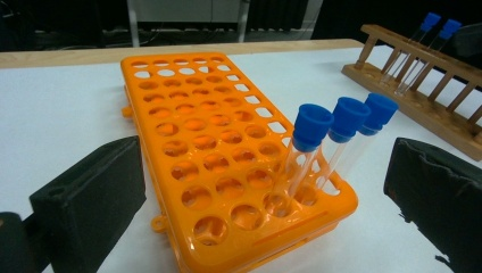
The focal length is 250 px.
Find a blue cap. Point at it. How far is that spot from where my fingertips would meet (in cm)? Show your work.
Where the fingertips would meet: pixel (262, 153), depth ≈ 11.4 cm
Blue cap: pixel (314, 122), depth ≈ 10.8 cm
Forward = object depth - fingertip depth = 10.8 - 11.4 = -0.6 cm
Right of the fingertips ≈ 2.3 cm
Down from the fingertips ≈ -1.4 cm
Straight-line distance = √(forward² + right² + down²) = √((-0.6)² + 2.3² + (-1.4)²) = 2.8 cm
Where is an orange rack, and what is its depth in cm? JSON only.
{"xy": [215, 130], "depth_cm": 20.1}
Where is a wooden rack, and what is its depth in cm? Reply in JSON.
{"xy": [457, 129], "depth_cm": 33.5}
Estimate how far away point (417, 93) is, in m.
0.399
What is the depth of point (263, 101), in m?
0.247
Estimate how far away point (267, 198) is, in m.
0.162
